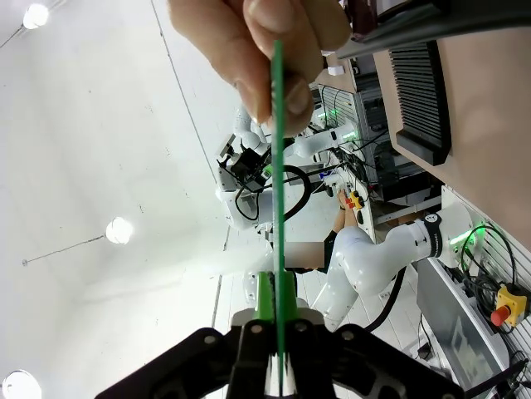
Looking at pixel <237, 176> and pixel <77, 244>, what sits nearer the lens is pixel <237, 176>.
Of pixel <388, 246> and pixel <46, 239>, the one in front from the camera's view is pixel <388, 246>.
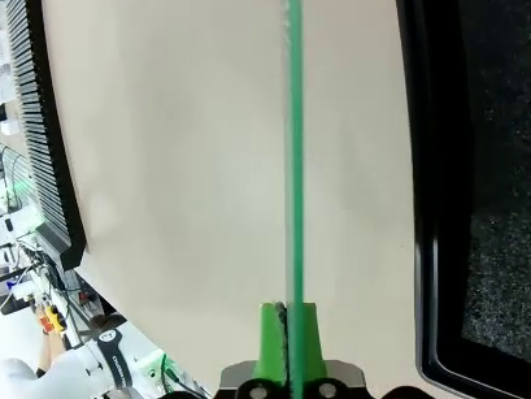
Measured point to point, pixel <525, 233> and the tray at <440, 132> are 5.0cm apart.
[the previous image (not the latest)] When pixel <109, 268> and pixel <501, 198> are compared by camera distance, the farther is pixel <109, 268>.
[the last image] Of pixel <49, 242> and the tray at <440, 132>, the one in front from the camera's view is the tray at <440, 132>.
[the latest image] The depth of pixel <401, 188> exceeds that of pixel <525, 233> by 5.9cm.
